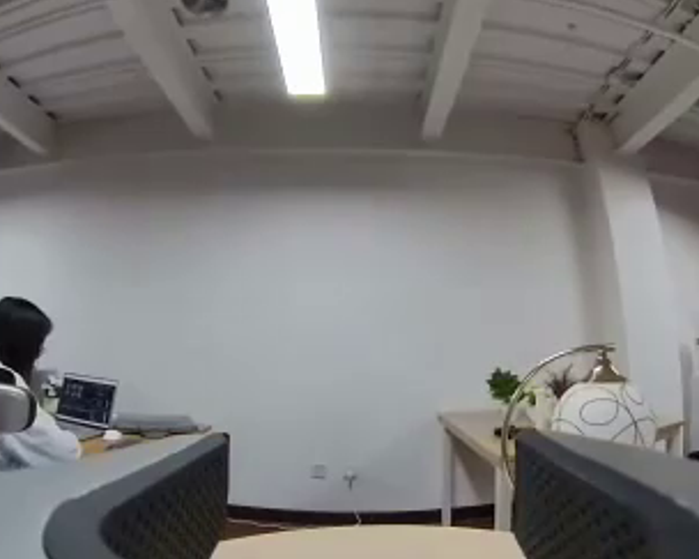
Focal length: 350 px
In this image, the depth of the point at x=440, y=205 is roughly 2.4 meters.
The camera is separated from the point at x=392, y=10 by 1.7 meters.
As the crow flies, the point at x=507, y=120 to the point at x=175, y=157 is 2.7 meters.
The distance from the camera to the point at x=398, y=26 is 1.8 meters.
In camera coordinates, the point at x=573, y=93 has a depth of 2.2 meters.
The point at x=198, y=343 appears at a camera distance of 2.3 meters.
